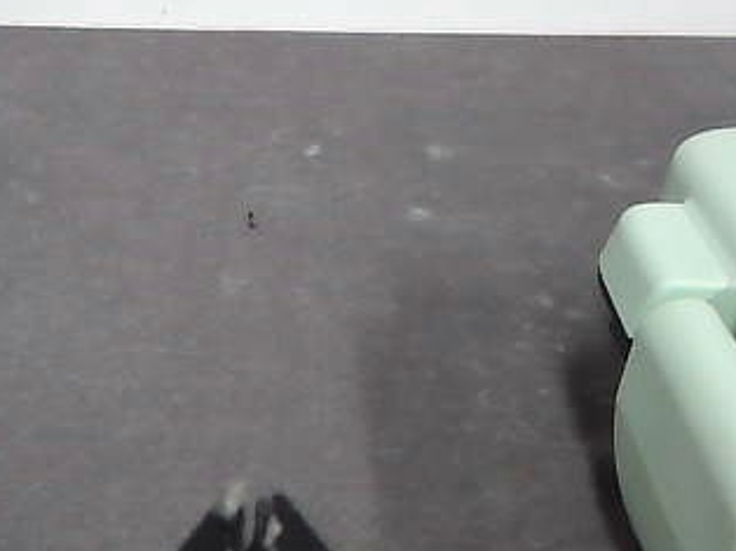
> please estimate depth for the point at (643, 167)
about 54.0cm
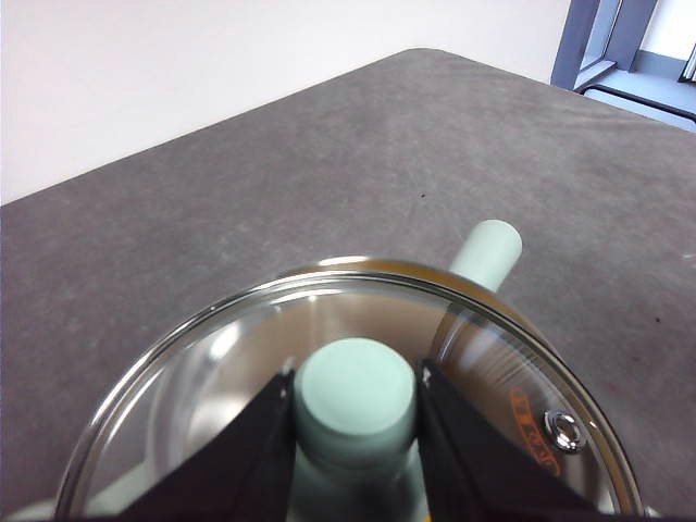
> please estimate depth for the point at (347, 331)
about 18.3cm
